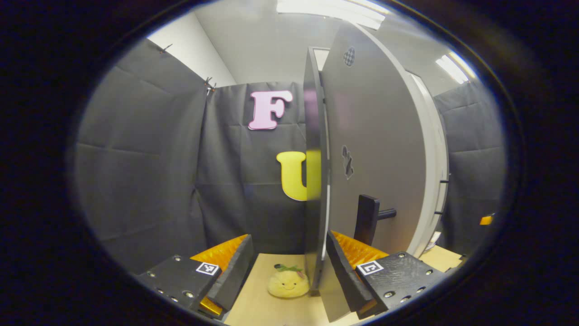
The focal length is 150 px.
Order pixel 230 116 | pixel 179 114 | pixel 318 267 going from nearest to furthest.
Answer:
pixel 318 267, pixel 179 114, pixel 230 116

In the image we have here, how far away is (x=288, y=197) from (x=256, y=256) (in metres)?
0.579

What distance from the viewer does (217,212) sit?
820mm

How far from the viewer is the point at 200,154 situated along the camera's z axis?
850 millimetres

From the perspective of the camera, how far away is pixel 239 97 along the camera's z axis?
934mm

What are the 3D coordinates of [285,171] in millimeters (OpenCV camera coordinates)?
(-25, 58, 891)

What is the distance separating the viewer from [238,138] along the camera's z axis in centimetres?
89.7

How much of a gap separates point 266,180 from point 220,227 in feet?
1.632

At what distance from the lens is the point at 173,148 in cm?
60.7

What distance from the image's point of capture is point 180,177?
64.5 centimetres

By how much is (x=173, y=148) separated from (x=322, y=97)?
78.0 centimetres

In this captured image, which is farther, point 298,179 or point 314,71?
point 298,179

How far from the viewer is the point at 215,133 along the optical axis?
0.871 meters

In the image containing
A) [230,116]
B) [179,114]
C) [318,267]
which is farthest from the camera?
[230,116]

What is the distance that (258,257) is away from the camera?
0.804 m

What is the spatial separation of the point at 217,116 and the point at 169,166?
0.524 meters

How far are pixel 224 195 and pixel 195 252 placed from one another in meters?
0.498

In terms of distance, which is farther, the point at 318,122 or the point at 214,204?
the point at 214,204

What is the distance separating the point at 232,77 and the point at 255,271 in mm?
3372

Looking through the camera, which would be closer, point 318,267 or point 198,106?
point 318,267

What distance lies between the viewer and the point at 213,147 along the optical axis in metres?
0.861

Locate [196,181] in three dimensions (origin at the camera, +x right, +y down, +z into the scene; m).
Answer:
(-0.621, 0.136, 0.824)

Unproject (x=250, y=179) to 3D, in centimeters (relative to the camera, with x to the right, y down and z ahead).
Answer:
(-24.3, 11.7, 87.5)
